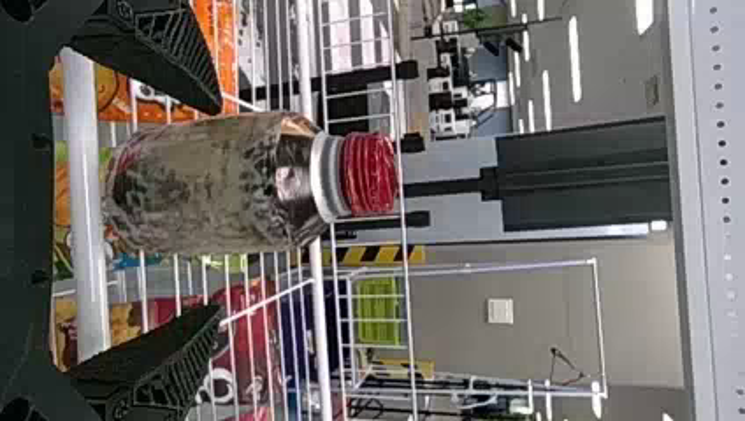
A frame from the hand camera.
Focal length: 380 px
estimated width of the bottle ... 0.062 m
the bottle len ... 0.131 m
